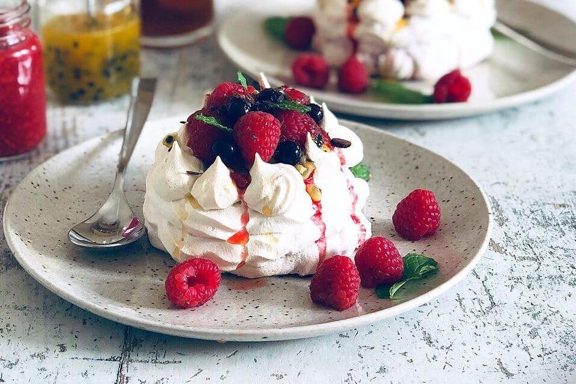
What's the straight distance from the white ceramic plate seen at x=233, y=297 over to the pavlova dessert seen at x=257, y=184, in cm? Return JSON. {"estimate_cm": 5.0}
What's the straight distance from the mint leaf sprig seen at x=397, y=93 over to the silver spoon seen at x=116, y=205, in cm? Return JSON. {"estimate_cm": 20.5}
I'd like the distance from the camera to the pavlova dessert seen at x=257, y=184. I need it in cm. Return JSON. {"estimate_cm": 59.6}
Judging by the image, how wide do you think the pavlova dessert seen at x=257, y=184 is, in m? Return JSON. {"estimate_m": 0.098}
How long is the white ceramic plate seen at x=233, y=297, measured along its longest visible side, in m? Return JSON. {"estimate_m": 0.215}
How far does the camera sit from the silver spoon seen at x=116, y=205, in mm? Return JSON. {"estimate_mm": 645}
